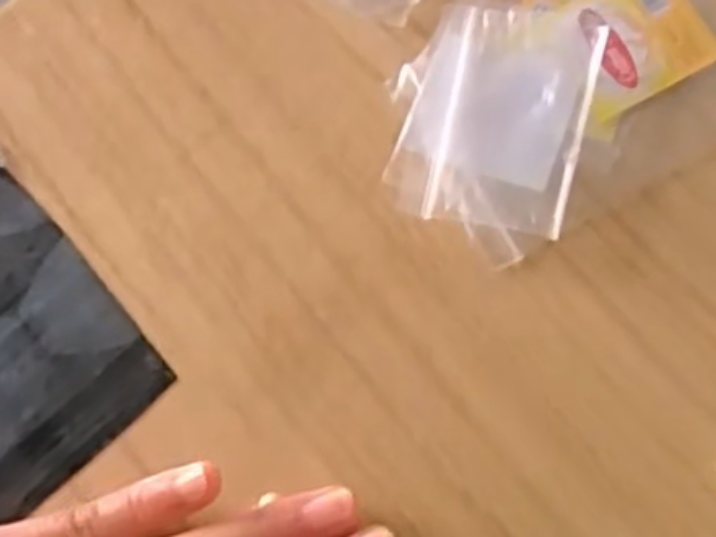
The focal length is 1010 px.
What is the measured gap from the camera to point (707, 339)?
10.36 inches

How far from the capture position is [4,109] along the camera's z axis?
0.320 m

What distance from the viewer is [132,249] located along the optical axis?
0.302m

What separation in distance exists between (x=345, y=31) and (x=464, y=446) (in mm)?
127

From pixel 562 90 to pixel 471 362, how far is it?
0.262 ft

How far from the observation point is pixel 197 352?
290 mm

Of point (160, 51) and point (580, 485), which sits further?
point (160, 51)

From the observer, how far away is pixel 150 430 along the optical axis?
0.941 ft

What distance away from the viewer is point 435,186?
280 mm

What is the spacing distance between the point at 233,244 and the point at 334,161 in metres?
0.036

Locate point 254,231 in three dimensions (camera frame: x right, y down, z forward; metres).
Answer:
(-0.028, -0.011, 0.295)

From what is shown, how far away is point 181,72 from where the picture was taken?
0.312 metres

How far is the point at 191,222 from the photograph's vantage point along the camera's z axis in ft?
0.983

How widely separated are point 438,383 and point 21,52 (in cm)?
16.4

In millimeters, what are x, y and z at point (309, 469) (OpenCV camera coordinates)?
(-11, 51, 273)

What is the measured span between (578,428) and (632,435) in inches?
0.55

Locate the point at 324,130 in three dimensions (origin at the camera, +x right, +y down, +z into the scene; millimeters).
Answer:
(-9, -40, 298)

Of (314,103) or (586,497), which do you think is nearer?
(586,497)

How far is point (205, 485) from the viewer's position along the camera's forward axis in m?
0.262

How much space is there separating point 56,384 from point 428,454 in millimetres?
104

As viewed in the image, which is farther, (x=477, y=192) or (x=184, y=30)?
(x=184, y=30)
